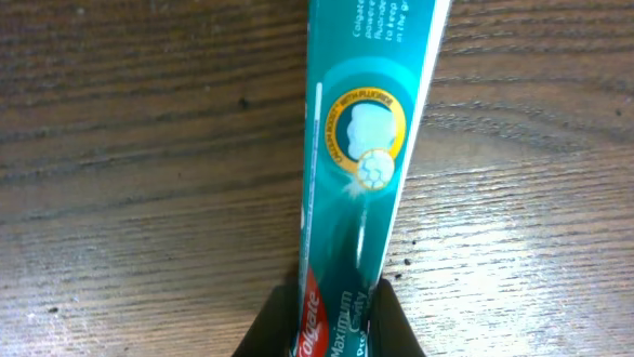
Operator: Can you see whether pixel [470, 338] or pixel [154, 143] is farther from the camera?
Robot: pixel [470, 338]
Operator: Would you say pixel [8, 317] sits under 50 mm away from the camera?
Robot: no
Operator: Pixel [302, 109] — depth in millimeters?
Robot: 83 mm
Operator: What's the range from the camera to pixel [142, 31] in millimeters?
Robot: 76 mm
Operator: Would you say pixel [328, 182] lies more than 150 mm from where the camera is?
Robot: no
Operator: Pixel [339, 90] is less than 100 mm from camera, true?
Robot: yes
